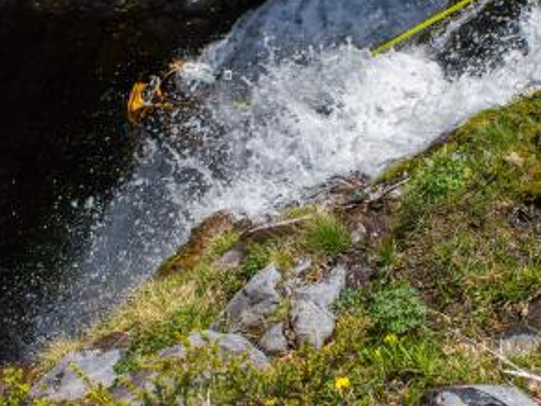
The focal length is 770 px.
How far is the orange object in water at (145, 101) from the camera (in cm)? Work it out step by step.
Edge pixels: (139, 80), (139, 120)
Physical size ≈ 32.4 cm
Apparent size = 120 − 80 = 40 px
Depth = focal length × physical size / apparent size = 770 × 32.4 / 40 = 623.7 cm
